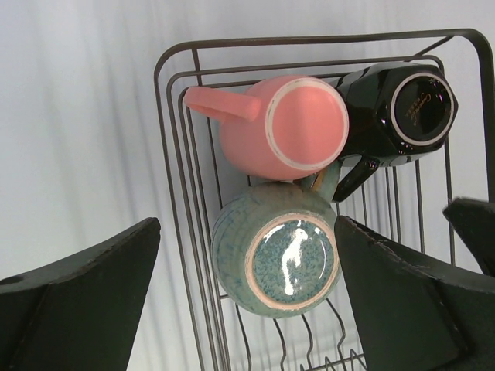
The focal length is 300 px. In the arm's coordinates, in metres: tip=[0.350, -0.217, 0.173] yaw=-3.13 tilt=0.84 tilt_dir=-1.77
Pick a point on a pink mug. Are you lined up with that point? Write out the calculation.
Pink mug: at (284, 129)
Where the gripper would land, going straight down: (213, 195)
Offset right in the image ≈ 0.032 m
Offset up in the image ≈ 0.051 m
Image right, in the arm's axes = (cos(yaw), sin(yaw)) = (cos(-3.13), sin(-3.13)) = (-1.000, -0.012)
Image up, in the arm's axes = (-sin(yaw), cos(yaw)) = (0.012, -1.000)
Move = offset right · image right + offset up · image up = 0.032 · (-1.000, -0.012) + 0.051 · (0.012, -1.000) = (-0.031, -0.051) m
Target = tip + move = (0.350, -0.217) + (-0.031, -0.051) = (0.319, -0.268) m
Length of the move = √((-0.031)² + (-0.051)²) = 0.060 m
Lined up (within 0.02 m)? 0.060 ≥ 0.02, so no
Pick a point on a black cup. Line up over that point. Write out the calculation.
Black cup: at (401, 103)
Where the gripper would land, going straight down: (213, 195)
Offset right in the image ≈ 0.109 m
Offset up in the image ≈ 0.068 m
Image right, in the arm's axes = (cos(yaw), sin(yaw)) = (cos(-3.13), sin(-3.13)) = (-1.000, -0.012)
Image up, in the arm's axes = (-sin(yaw), cos(yaw)) = (0.012, -1.000)
Move = offset right · image right + offset up · image up = 0.109 · (-1.000, -0.012) + 0.068 · (0.012, -1.000) = (-0.108, -0.069) m
Target = tip + move = (0.350, -0.217) + (-0.108, -0.069) = (0.242, -0.286) m
Length of the move = √((-0.108)² + (-0.069)²) = 0.128 m
Lined up before the move (within 0.02 m)? 0.128 ≥ 0.02, so no
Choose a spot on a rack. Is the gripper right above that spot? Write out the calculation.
Rack: at (188, 173)
Where the gripper would land, going straight down: (213, 195)
Offset right in the image ≈ -0.024 m
Offset up in the image ≈ 0.022 m
Image right, in the arm's axes = (cos(yaw), sin(yaw)) = (cos(-3.13), sin(-3.13)) = (-1.000, -0.012)
Image up, in the arm's axes = (-sin(yaw), cos(yaw)) = (0.012, -1.000)
Move = offset right · image right + offset up · image up = -0.024 · (-1.000, -0.012) + 0.022 · (0.012, -1.000) = (0.024, -0.022) m
Target = tip + move = (0.350, -0.217) + (0.024, -0.022) = (0.374, -0.239) m
Length of the move = √(0.024² + (-0.022)²) = 0.033 m
Lined up (within 0.02 m)? 0.033 ≥ 0.02, so no
